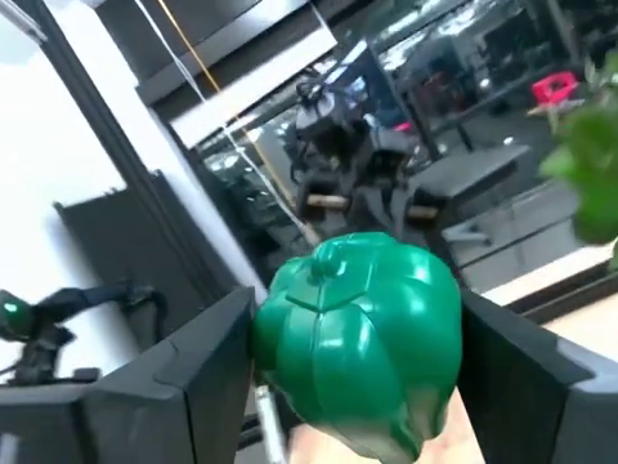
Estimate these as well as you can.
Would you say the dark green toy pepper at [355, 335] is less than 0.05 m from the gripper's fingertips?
Yes.
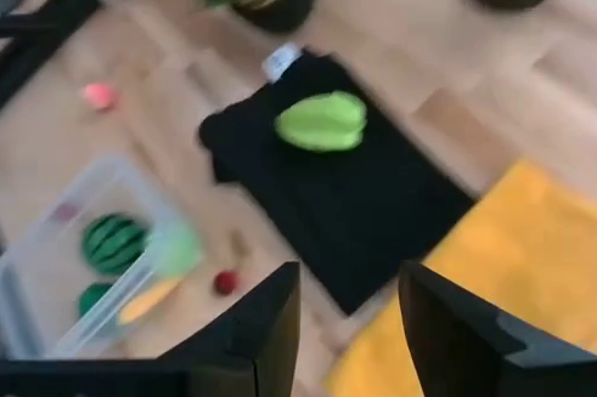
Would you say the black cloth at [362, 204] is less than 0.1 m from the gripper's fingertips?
No.
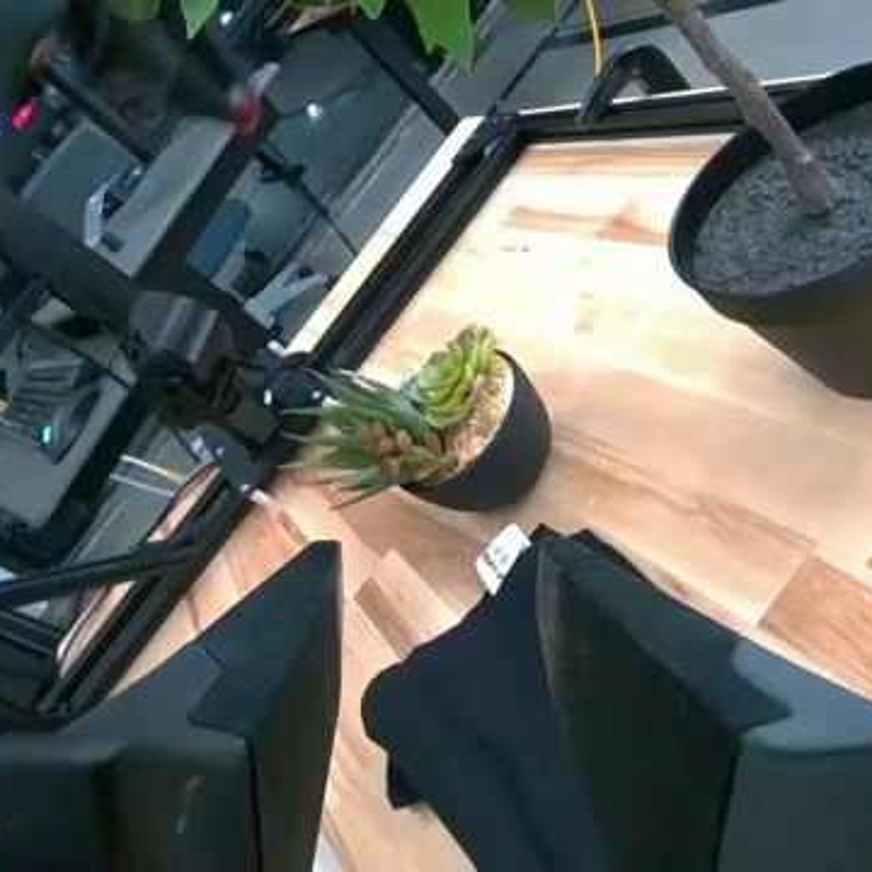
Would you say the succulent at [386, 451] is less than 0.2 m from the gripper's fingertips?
No.
